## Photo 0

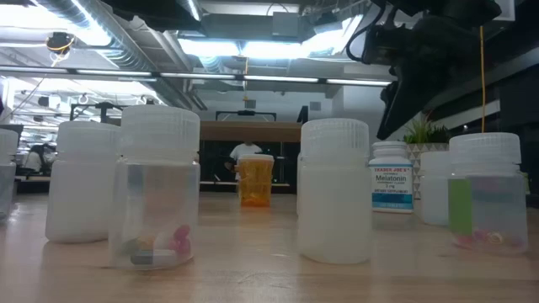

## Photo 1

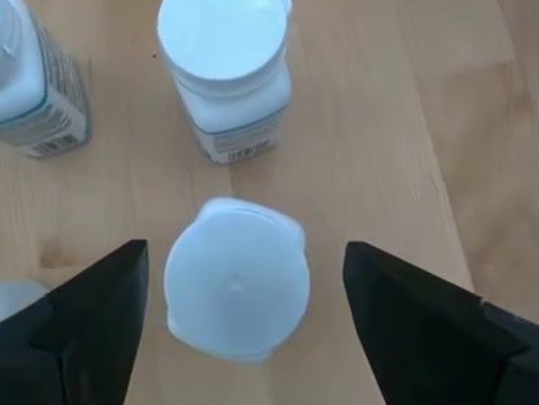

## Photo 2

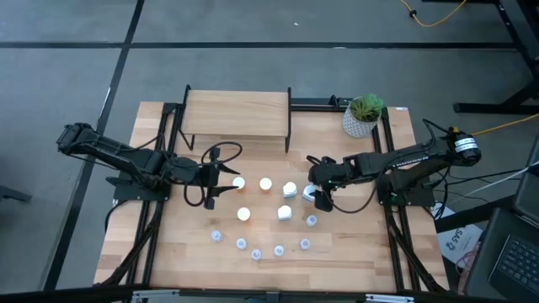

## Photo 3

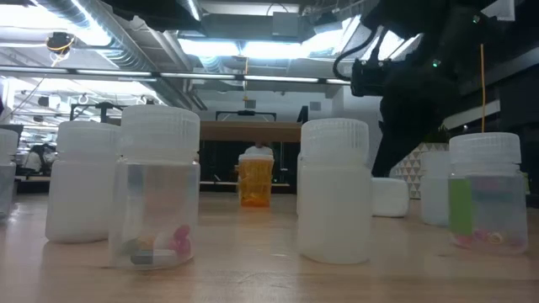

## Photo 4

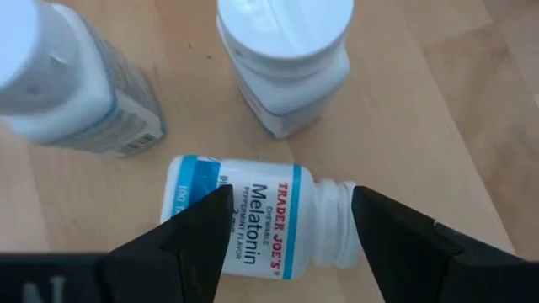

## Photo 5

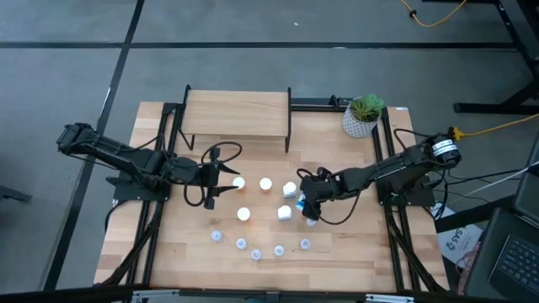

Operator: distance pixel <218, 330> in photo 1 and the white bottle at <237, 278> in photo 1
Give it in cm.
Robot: 1.5 centimeters.
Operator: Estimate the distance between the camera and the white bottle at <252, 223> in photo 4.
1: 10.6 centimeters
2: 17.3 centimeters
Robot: 1
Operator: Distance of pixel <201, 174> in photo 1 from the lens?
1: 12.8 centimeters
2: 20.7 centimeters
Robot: 2
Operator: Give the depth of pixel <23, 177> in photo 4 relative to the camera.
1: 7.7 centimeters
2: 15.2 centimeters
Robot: 2
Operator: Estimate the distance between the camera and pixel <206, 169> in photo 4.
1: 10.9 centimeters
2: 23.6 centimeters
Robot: 1
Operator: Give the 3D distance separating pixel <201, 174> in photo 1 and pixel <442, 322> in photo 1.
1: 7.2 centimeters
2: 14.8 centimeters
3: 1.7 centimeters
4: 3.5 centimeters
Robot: 2
